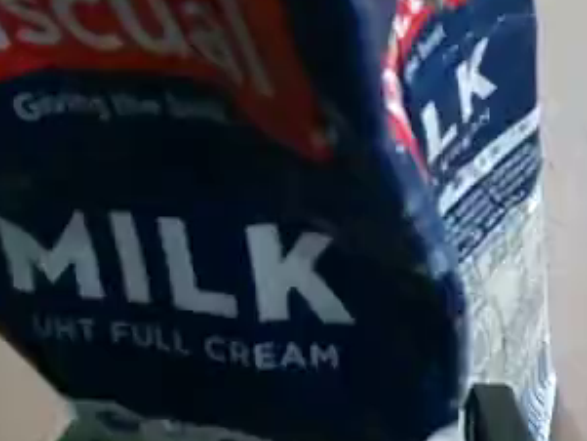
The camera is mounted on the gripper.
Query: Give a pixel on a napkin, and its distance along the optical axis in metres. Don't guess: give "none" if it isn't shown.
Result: none
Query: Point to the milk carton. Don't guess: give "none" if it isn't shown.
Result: x=215, y=141
